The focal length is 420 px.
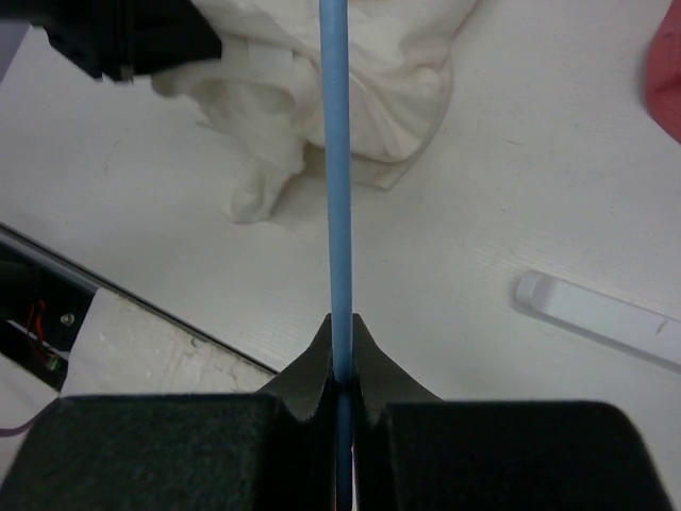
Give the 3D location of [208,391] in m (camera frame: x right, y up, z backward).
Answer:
(-0.137, -0.125, -0.404)

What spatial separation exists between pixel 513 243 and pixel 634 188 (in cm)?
10.4

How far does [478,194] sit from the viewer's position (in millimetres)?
373

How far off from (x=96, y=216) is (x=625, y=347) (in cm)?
55.7

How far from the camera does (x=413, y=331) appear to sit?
1.199ft

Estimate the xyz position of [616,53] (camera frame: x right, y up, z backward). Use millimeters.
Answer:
(235, 182, -362)

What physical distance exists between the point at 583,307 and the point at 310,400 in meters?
0.303

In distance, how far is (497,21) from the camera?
1.310 feet

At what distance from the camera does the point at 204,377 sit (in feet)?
1.337

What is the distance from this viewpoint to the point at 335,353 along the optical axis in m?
0.100

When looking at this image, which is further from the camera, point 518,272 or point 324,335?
point 518,272

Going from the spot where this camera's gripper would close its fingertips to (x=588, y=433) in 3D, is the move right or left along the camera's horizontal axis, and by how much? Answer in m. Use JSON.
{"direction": "right", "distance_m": 0.020}

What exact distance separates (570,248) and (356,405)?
327 millimetres

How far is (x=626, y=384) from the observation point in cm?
31.3

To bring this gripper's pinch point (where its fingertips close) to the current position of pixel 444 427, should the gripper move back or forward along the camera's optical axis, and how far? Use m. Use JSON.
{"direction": "back", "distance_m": 0.117}

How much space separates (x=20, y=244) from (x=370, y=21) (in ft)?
1.626

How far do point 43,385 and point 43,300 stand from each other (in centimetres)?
9.6

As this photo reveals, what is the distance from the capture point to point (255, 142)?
34.8 cm

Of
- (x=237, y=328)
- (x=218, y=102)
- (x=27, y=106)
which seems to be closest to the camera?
(x=218, y=102)

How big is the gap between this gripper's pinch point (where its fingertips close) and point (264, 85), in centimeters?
22.8

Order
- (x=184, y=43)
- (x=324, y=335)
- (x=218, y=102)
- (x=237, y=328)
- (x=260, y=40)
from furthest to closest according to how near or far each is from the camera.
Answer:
(x=237, y=328)
(x=218, y=102)
(x=260, y=40)
(x=184, y=43)
(x=324, y=335)

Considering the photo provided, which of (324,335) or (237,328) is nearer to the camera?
(324,335)

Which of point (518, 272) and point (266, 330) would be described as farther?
point (266, 330)

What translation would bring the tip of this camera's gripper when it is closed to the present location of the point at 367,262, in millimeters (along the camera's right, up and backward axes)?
(19, 18, -240)

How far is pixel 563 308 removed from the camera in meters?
0.318

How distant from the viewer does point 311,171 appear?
424 millimetres

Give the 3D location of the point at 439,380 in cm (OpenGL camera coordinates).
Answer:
(7.6, -10.0, -35.1)
